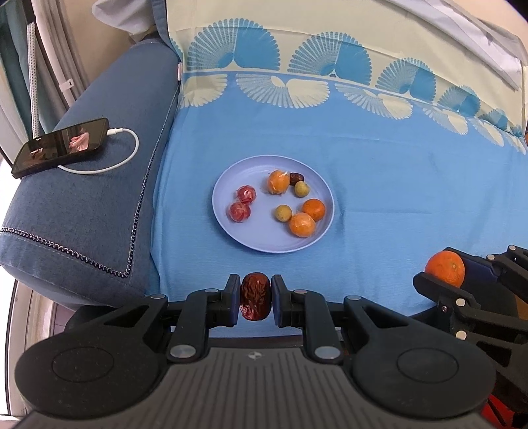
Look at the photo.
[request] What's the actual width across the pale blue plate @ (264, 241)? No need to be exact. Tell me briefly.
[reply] Around 8 inches across.
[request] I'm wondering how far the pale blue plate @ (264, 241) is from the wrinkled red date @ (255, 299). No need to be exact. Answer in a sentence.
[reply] The distance is about 9 inches.
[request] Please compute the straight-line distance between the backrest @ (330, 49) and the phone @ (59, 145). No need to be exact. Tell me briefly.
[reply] Straight line: 28 inches.
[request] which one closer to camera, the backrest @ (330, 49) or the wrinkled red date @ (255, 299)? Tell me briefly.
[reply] The wrinkled red date, I think.
